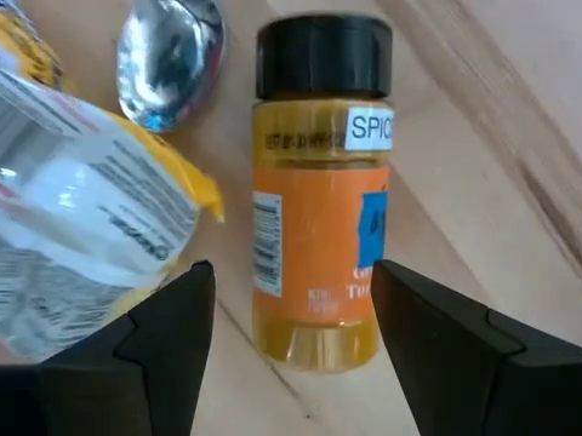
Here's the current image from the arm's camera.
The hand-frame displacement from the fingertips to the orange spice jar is 6 mm to the right, 21 mm up and 16 mm forward.
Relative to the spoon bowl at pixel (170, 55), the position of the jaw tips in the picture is lower.
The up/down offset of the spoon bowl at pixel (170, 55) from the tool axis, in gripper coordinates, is 59 mm up.
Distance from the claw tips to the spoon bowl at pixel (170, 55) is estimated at 90 mm.
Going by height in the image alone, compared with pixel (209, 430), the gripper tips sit higher.
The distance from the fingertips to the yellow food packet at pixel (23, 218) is 87 mm.
